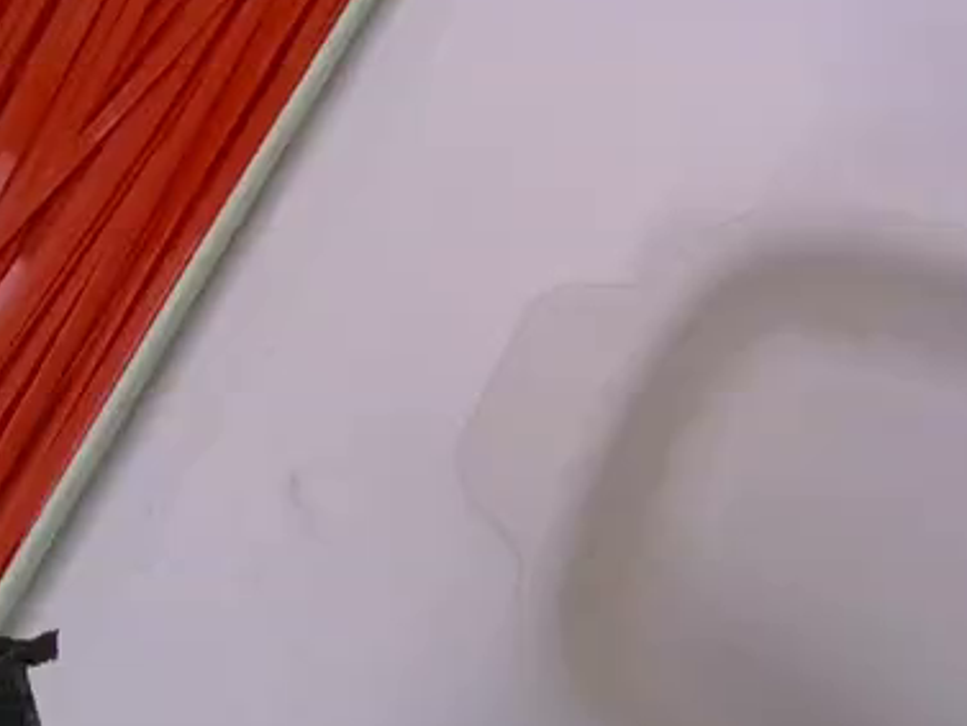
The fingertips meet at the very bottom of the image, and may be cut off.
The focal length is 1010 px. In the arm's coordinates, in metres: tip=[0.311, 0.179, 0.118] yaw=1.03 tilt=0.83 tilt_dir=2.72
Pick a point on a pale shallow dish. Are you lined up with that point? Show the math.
Pale shallow dish: at (788, 470)
Going straight down, the gripper lands at: (610, 704)
Offset right in the image ≈ 0.045 m
Offset up in the image ≈ 0.054 m
Image right, in the arm's axes = (cos(yaw), sin(yaw)) = (cos(1.03), sin(1.03)) = (0.515, 0.857)
Image up, in the arm's axes = (-sin(yaw), cos(yaw)) = (-0.857, 0.515)
Move = offset right * image right + offset up * image up = 0.045 * (0.515, 0.857) + 0.054 * (-0.857, 0.515) = (-0.023, 0.066) m
Target = tip + move = (0.311, 0.179) + (-0.023, 0.066) = (0.288, 0.245) m
Distance to move = sqrt((-0.023)^2 + 0.066^2) = 0.070 m
Lined up (within 0.02 m)? 0.070 >= 0.02, so no
